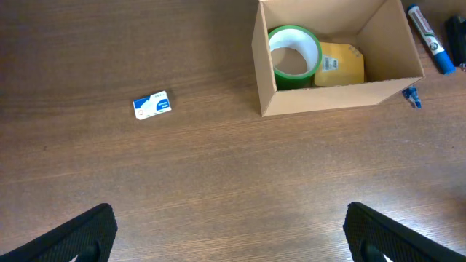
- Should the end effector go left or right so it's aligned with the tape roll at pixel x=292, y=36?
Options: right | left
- right
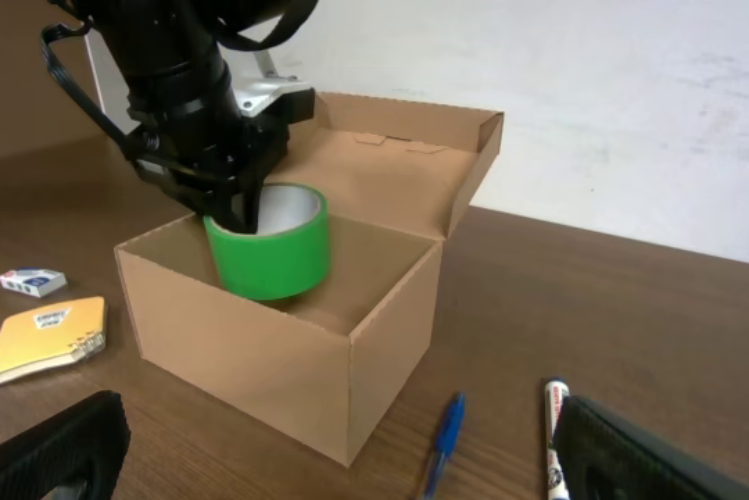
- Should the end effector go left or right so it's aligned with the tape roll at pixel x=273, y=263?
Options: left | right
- left
